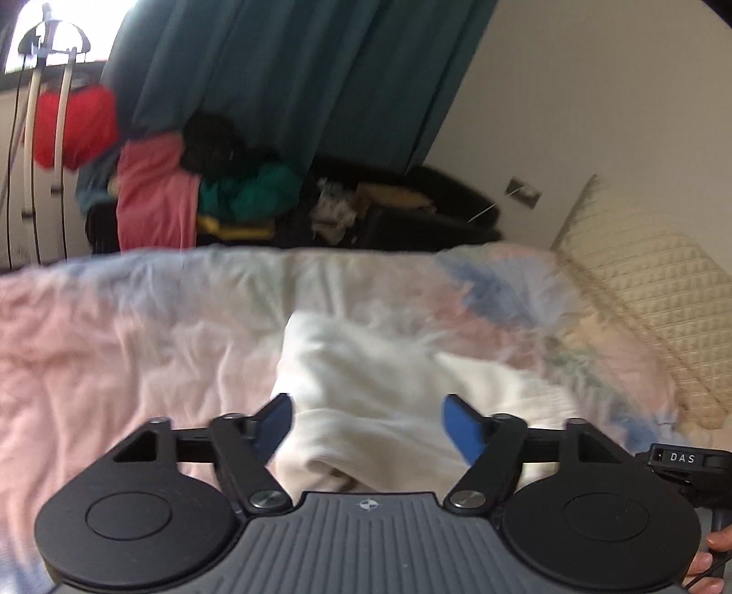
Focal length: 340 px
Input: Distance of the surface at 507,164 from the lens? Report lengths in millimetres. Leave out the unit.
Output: 1355
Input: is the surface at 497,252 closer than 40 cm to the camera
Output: No.
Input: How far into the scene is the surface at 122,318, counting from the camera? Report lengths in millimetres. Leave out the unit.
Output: 338
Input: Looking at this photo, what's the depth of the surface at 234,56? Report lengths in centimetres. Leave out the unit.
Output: 96.4
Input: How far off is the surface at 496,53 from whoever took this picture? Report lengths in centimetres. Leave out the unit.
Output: 127.7
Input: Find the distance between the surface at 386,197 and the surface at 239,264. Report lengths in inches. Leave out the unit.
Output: 38.9
